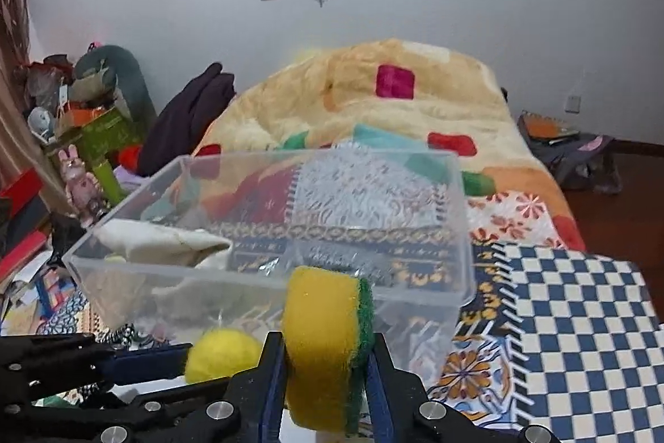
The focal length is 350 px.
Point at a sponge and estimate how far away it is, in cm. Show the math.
Location: (326, 322)
Edges: (285, 343), (367, 358)
Size in pixels = √((367 - 285)² + (358 - 343)²) = 83 px
Actual size ≈ 2.7 cm
Distance from the camera = focal length · actual size / size in pixels = 350 · 2.7 / 83 = 11.4 cm
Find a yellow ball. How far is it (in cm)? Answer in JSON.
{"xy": [222, 353], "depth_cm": 16.4}
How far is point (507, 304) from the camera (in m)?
0.214
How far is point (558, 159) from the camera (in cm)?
111.9
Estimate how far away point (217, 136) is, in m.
0.770
